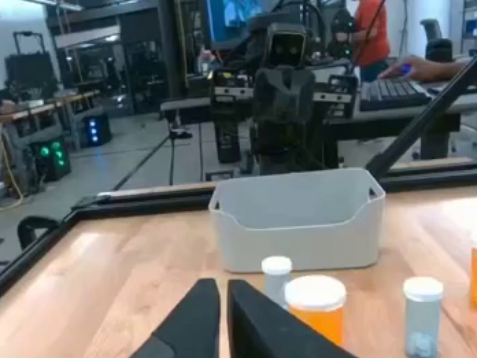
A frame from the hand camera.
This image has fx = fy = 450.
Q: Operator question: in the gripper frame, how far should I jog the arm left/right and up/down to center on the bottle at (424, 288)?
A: 167 millimetres right; 101 millimetres down
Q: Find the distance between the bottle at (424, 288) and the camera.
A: ~325 millimetres
